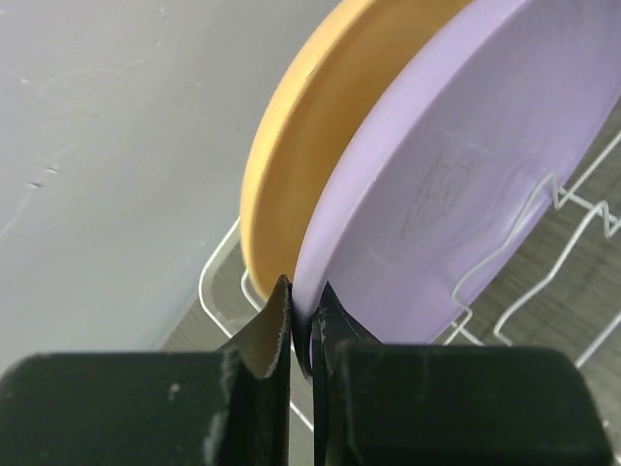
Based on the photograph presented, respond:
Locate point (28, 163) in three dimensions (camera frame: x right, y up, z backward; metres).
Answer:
(-0.170, 0.042, -0.237)

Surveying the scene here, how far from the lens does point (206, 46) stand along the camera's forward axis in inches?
10.62

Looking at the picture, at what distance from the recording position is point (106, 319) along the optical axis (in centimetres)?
36.0

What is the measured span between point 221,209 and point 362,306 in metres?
0.238

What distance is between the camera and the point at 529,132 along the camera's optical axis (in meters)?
0.171

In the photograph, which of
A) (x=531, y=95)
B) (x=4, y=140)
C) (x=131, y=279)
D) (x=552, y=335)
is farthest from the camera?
(x=131, y=279)

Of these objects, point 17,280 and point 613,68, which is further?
point 17,280

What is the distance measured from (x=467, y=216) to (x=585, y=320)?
0.426 feet

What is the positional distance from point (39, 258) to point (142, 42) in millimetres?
166

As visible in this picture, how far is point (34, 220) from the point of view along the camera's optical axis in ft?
0.853

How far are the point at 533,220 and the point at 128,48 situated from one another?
258 millimetres

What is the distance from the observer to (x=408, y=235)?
0.553ft

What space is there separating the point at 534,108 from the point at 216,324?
312mm

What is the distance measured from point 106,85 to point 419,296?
22.3 centimetres

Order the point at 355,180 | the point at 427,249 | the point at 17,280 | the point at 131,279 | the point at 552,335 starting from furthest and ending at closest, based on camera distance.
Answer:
the point at 131,279 → the point at 17,280 → the point at 552,335 → the point at 427,249 → the point at 355,180

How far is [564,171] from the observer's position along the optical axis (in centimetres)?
20.5

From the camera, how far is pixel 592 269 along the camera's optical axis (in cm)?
24.7

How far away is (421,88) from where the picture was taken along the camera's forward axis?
3.62 inches

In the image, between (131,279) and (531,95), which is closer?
(531,95)

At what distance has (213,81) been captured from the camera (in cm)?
28.9

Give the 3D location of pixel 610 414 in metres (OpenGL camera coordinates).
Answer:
(0.180, -0.108, -0.230)

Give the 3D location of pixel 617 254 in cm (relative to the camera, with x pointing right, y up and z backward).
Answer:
(19.3, -1.4, -24.3)
